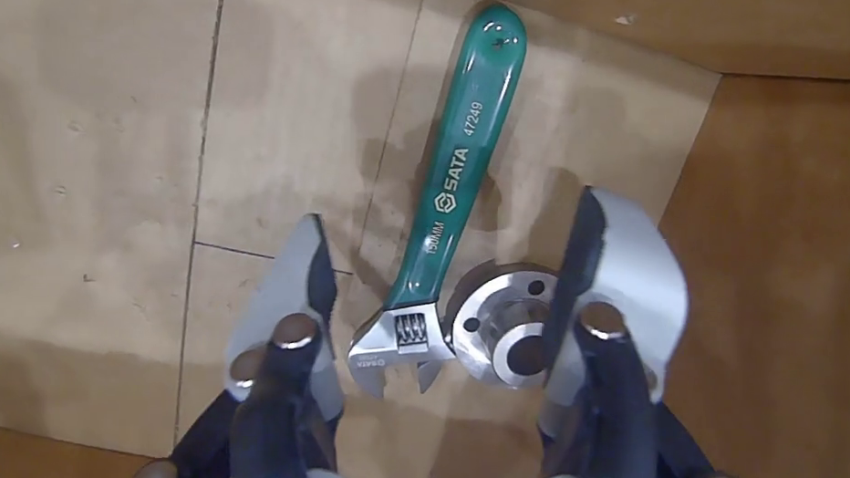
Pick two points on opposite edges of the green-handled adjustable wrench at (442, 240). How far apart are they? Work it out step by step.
Physical size ≈ 13.4 cm
Opposite edges: (397, 363), (522, 25)
Size in pixels = √((522 − 397)² + (363 − 25)²) = 360 px
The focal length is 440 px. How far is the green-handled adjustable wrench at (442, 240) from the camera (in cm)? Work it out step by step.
Depth = focal length × physical size ÷ size in pixels = 440 × 13.4 ÷ 360 = 16.4 cm
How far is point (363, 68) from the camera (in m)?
0.147
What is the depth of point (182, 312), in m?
0.174
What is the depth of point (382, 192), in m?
0.163
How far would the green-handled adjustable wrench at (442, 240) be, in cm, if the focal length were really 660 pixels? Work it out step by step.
Depth = focal length × physical size ÷ size in pixels = 660 × 13.4 ÷ 360 = 24.6 cm
